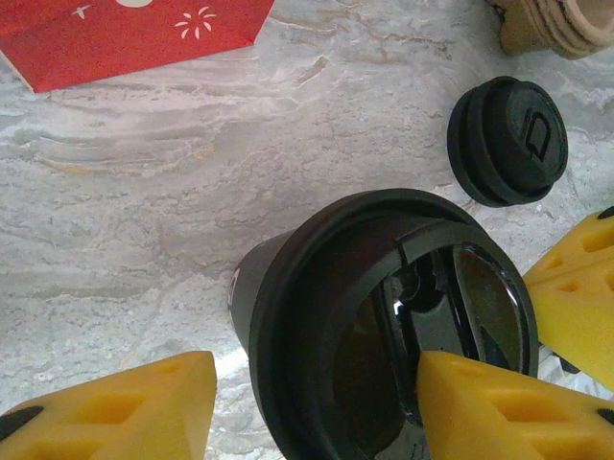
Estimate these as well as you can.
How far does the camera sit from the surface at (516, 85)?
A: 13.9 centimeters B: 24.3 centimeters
B
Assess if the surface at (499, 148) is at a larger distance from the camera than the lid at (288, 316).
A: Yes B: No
A
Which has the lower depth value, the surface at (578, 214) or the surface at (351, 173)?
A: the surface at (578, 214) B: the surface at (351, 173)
B
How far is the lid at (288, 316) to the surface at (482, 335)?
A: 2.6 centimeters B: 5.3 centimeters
B
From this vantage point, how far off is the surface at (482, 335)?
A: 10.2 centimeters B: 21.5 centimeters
A
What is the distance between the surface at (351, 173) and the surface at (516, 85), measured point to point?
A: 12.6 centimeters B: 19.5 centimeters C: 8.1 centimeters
A
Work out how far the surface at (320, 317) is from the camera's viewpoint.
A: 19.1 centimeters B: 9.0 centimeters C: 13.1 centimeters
B
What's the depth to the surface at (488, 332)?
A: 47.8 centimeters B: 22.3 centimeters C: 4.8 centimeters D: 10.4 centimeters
D
